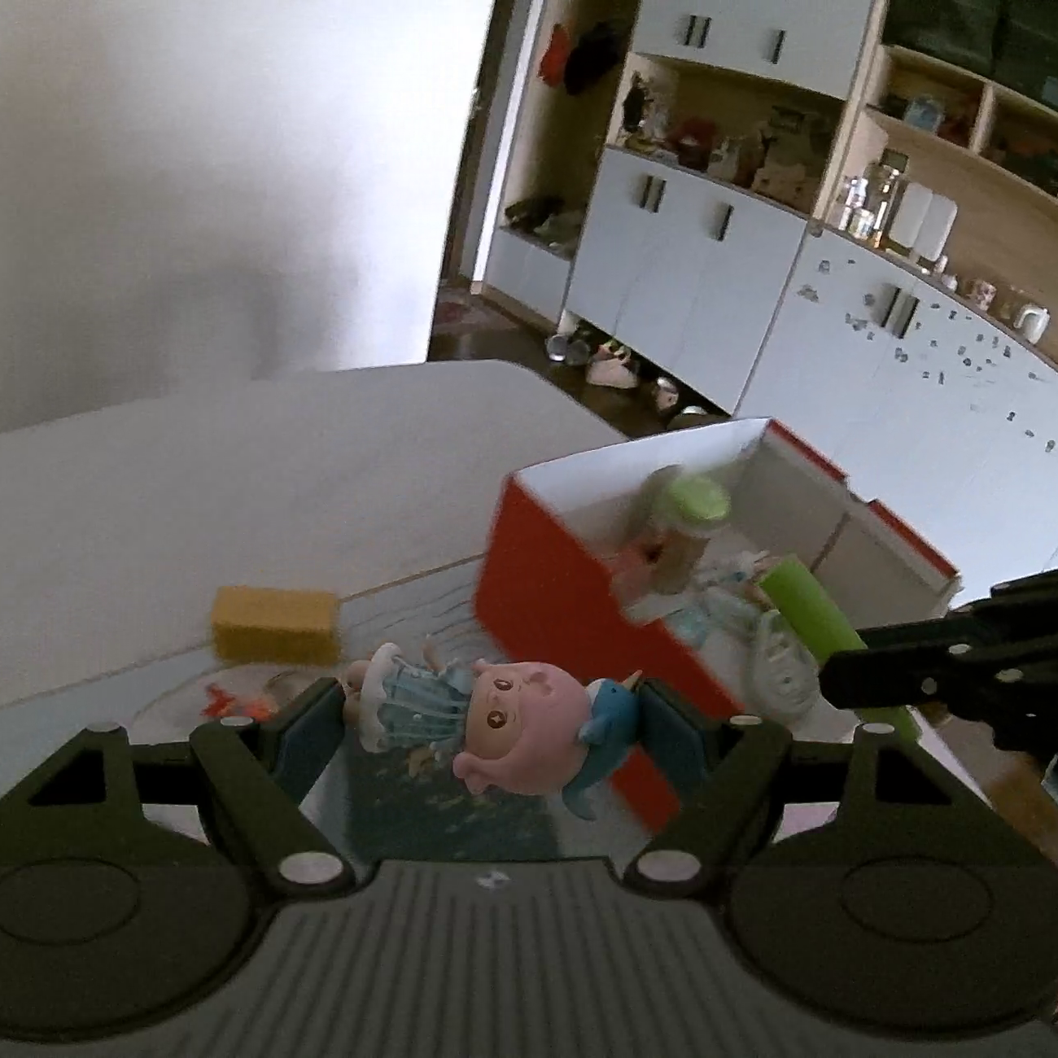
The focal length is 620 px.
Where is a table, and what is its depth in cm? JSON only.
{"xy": [172, 489], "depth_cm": 44.8}
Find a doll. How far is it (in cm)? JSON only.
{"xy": [474, 717], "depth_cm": 13.4}
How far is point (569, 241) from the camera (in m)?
2.71
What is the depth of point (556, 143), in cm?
266.0
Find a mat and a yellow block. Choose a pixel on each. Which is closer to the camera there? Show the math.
Mat: pixel (449, 806), depth: about 30.0 cm
Yellow block: pixel (276, 623), depth: about 33.2 cm
Comparison: 30.0 < 33.2
Answer: mat
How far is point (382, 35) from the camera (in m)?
0.87
